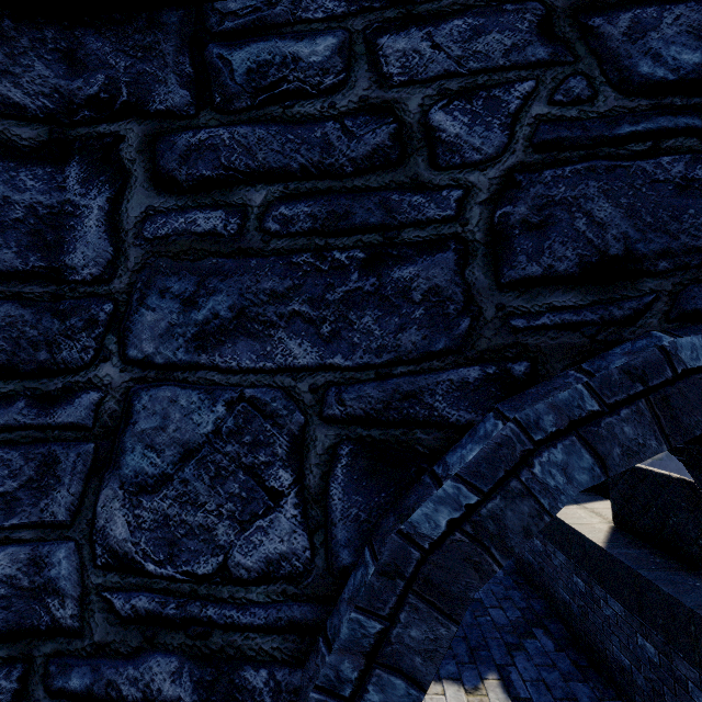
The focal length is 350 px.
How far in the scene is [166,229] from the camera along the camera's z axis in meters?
1.35

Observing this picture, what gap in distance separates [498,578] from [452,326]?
311 inches

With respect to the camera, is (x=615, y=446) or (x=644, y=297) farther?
(x=644, y=297)

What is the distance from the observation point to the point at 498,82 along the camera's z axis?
131 cm

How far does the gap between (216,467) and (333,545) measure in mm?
479

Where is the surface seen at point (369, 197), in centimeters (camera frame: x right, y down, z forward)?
(7, -57, 130)

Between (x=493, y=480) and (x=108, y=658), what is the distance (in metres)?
1.40

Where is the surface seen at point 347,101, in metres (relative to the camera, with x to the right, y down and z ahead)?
(-0.01, -0.96, 1.35)

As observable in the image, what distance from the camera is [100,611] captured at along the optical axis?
3.92ft

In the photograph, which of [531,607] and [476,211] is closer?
[476,211]

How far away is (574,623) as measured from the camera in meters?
5.31

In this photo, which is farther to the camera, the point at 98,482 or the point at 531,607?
the point at 531,607

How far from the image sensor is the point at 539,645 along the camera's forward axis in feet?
16.9

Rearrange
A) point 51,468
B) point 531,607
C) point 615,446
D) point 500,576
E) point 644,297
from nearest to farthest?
point 615,446 → point 644,297 → point 51,468 → point 531,607 → point 500,576

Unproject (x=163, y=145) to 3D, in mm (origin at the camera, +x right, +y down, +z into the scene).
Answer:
(-741, -815, 1391)

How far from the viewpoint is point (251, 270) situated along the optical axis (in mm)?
1300

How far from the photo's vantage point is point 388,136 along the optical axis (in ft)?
4.33

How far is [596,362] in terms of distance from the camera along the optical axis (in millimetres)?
1123

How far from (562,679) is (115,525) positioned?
6074 mm

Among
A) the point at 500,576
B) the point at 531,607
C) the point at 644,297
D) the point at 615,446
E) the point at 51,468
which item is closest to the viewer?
the point at 615,446

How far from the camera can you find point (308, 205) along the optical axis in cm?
131

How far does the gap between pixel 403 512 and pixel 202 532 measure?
2.26ft

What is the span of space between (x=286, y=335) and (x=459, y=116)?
1033mm
